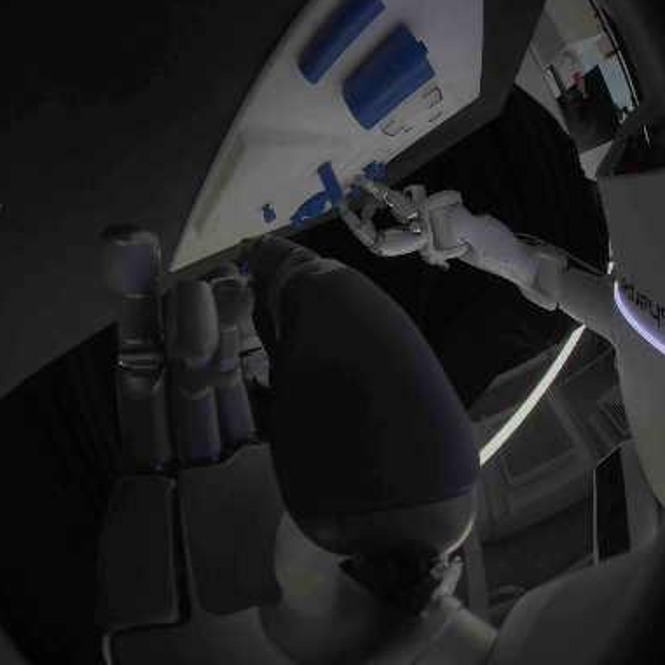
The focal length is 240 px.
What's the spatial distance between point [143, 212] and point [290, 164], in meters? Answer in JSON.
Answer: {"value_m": 0.131}
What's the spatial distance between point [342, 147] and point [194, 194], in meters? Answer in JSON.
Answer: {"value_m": 0.160}
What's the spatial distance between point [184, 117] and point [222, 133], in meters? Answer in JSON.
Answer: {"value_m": 0.032}
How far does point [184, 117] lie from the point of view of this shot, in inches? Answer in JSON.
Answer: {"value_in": 3.2}
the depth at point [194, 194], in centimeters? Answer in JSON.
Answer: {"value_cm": 15.0}
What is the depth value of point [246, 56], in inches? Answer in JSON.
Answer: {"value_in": 2.9}
